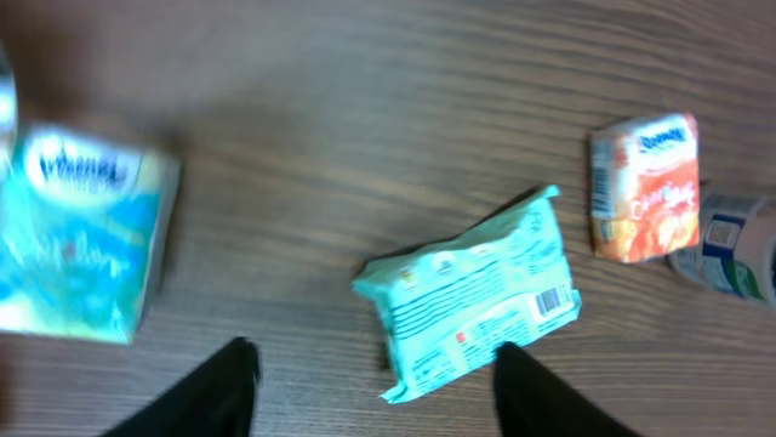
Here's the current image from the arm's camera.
> In image coordinates where x increases rightward, what sign, negative or positive, does the horizontal displacement from the green packet at (478, 291) to the orange packet at (645, 194) have?
A: positive B: negative
A
> If this photo were rotated 180 degrees, would the orange packet at (645, 194) end up to the left or right of the green packet at (478, 291)?
A: left B: right
A
